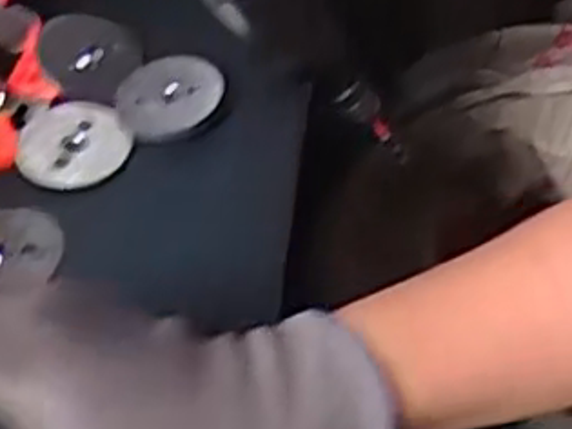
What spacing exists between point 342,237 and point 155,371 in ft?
1.403

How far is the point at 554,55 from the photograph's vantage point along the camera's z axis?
884 millimetres

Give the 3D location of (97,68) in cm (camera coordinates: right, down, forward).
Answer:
(-8.6, -6.7, 52.8)

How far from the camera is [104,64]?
20.89 inches

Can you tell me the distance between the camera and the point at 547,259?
0.387 meters

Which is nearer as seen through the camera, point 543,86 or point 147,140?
point 147,140

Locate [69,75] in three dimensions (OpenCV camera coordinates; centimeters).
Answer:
(-9.6, -6.2, 51.6)

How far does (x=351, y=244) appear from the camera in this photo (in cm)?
76.0

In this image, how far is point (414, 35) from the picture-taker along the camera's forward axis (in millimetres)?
1222

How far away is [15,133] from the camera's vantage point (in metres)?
0.496

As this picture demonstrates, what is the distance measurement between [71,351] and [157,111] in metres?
0.196

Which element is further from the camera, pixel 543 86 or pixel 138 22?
pixel 543 86

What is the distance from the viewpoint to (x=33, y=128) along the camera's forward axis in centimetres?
50.0

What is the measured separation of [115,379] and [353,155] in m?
0.412

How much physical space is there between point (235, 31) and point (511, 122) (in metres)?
0.301

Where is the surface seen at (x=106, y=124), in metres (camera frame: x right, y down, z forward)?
(-0.078, -0.040, 0.503)

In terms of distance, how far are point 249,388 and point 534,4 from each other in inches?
40.16

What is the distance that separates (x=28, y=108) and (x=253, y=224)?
110 mm

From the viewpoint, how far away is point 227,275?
0.494m

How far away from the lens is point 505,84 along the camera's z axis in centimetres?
76.0

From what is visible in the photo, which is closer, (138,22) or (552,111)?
(138,22)
